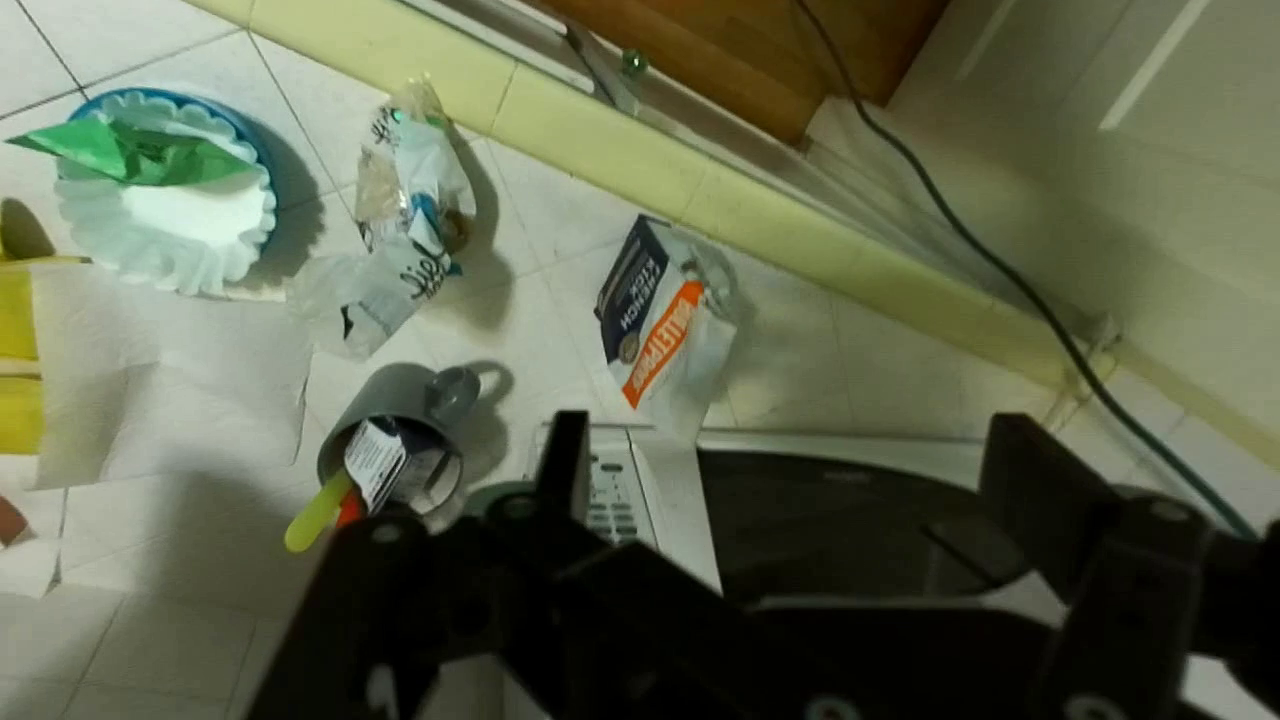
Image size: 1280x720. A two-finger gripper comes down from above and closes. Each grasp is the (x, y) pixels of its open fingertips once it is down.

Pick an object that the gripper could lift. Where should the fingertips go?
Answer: [[601, 371], [725, 382]]

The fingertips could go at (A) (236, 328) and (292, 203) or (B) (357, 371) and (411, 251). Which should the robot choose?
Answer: B

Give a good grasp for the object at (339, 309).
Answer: [[254, 281], [411, 353]]

